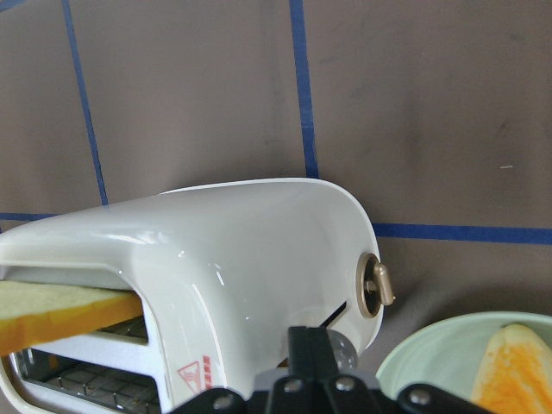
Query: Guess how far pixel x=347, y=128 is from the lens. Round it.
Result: About 0.28 meters.
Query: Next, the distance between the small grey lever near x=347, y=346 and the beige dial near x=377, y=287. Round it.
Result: About 0.08 meters.
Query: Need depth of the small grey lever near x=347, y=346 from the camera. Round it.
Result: About 0.16 meters.
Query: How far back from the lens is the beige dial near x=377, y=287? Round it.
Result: About 0.24 meters.
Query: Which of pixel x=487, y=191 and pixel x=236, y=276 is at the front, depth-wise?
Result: Pixel x=236, y=276.
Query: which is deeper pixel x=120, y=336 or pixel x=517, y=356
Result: Pixel x=517, y=356.
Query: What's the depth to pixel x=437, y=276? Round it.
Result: About 0.27 meters.
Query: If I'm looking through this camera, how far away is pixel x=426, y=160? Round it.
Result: About 0.26 meters.
